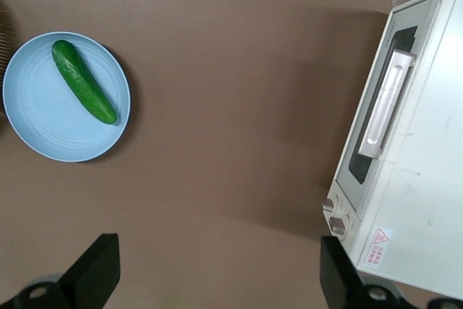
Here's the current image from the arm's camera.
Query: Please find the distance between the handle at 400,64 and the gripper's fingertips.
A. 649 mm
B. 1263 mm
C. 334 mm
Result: C
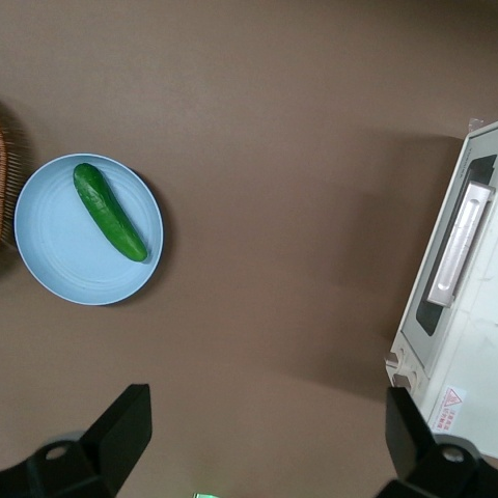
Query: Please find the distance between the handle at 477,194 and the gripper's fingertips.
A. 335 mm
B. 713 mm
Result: A
